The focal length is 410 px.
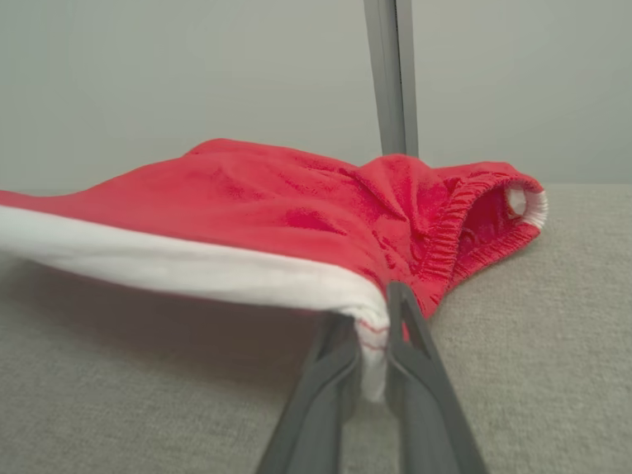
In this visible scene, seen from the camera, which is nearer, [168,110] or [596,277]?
[596,277]

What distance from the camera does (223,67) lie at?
2.076 feet

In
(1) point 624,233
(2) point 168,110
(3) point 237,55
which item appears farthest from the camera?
(2) point 168,110

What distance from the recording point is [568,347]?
0.483 feet

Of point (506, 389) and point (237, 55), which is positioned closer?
point (506, 389)

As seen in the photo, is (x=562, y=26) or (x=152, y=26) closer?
(x=562, y=26)

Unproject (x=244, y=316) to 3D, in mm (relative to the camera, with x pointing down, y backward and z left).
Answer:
(39, -199, 34)

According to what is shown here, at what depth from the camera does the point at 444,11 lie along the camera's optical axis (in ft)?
1.555

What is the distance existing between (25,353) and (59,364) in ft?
0.086

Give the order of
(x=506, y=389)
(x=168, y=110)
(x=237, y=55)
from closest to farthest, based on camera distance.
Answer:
(x=506, y=389) < (x=237, y=55) < (x=168, y=110)

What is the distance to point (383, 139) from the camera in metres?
0.614

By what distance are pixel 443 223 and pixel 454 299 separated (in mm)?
36

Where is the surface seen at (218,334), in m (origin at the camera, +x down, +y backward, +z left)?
(0.045, -0.192, 0.045)

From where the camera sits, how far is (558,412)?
0.126m

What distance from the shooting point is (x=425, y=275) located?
0.169 metres

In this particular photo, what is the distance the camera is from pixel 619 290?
0.167m

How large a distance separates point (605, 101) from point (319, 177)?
1.461 ft

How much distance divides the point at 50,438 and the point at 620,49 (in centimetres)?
59.4

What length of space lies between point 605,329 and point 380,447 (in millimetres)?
103

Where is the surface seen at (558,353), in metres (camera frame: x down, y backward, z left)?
(0.045, -0.146, -0.093)

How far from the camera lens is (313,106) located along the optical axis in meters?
0.620

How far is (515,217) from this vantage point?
193 mm

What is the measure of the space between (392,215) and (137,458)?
14.0 centimetres
